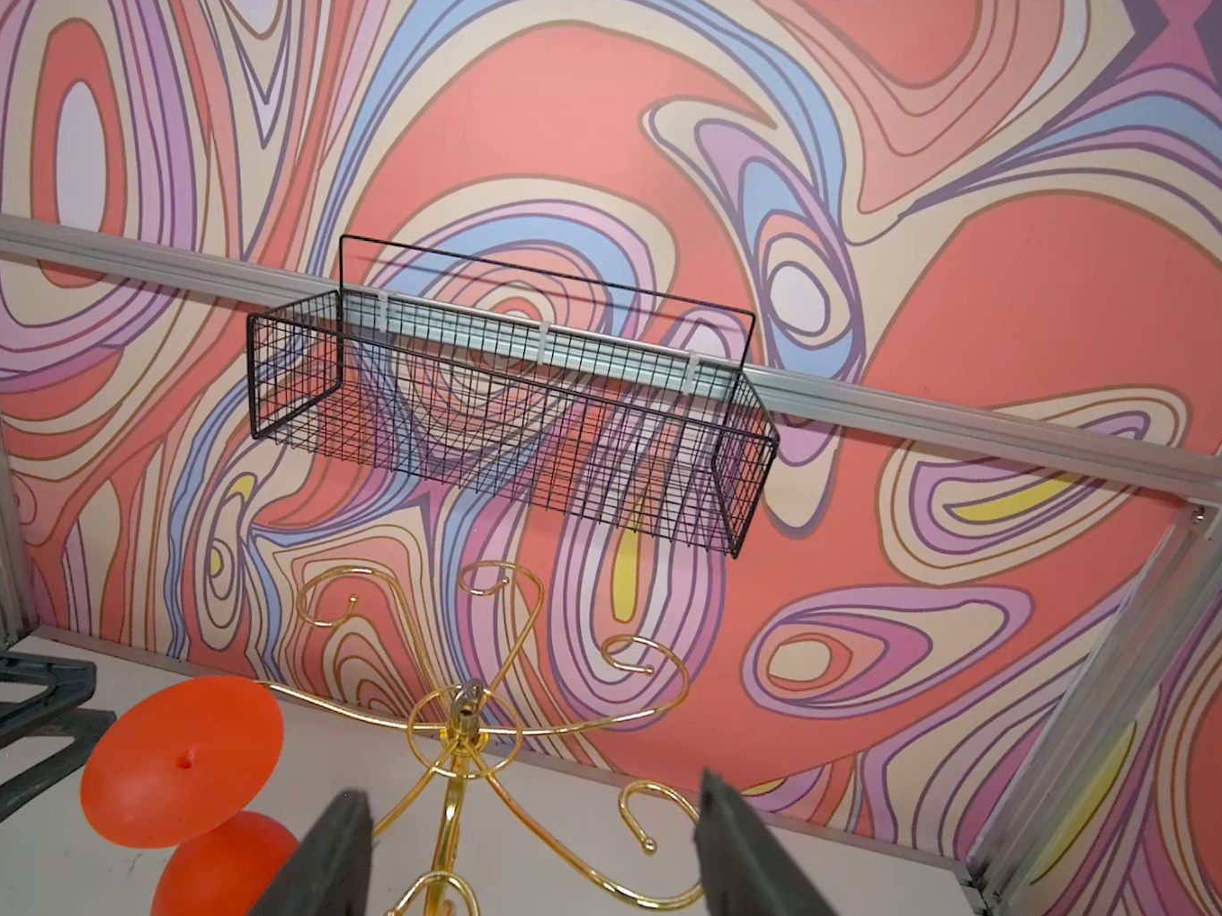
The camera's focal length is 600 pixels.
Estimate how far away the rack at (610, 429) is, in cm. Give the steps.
Actual span ~ 21.9 cm
Edges: (486, 492), (541, 270)
Span in pixels = sqrt((541 - 486)**2 + (492 - 270)**2) = 229 px
Distance = focal length * actual span / span in pixels = 600 * 21.9 / 229 = 57.4 cm
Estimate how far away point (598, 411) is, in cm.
60.5
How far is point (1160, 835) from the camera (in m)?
0.529
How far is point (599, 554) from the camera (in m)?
0.656
